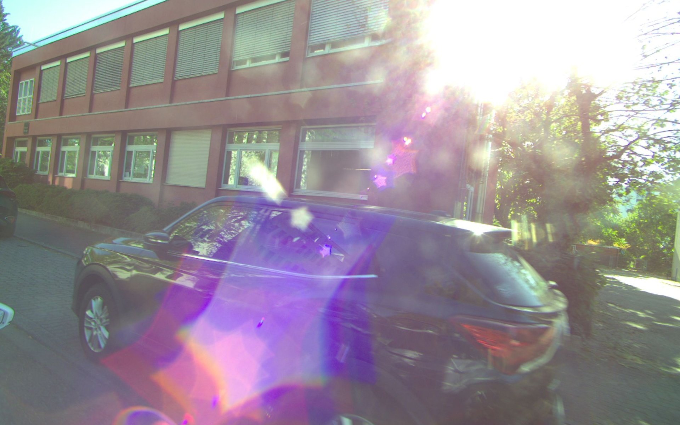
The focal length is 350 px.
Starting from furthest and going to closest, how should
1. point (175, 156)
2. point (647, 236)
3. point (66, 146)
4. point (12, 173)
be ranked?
point (647, 236), point (66, 146), point (12, 173), point (175, 156)

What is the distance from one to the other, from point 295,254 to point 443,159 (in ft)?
25.9

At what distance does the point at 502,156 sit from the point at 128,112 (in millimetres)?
13543

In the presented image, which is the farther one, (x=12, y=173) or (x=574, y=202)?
(x=12, y=173)

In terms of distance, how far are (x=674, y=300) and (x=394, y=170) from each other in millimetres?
13007

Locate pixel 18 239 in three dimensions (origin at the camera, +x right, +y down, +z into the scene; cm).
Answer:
(-819, 42, 887)

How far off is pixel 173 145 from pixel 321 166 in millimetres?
6548

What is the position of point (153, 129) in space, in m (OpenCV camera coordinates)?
(-6.92, -3.27, 12.85)

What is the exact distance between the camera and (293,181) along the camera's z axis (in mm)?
9775

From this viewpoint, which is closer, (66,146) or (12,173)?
(12,173)

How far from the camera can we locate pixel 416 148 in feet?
26.2

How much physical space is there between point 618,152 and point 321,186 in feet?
20.7

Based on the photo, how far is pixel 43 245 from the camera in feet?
27.1

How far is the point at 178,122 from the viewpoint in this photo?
39.5ft

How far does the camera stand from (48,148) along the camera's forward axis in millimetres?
18206

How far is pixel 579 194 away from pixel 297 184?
6.74m

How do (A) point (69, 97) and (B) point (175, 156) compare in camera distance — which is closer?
(B) point (175, 156)

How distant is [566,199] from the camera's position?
7350 millimetres

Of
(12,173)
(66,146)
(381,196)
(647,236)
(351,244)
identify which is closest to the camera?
(351,244)

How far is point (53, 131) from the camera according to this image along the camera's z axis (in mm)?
17043

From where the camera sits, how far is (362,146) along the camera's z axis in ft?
28.9

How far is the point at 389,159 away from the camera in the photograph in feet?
26.3

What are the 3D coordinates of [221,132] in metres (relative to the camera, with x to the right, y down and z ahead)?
(-3.87, -2.78, 11.23)
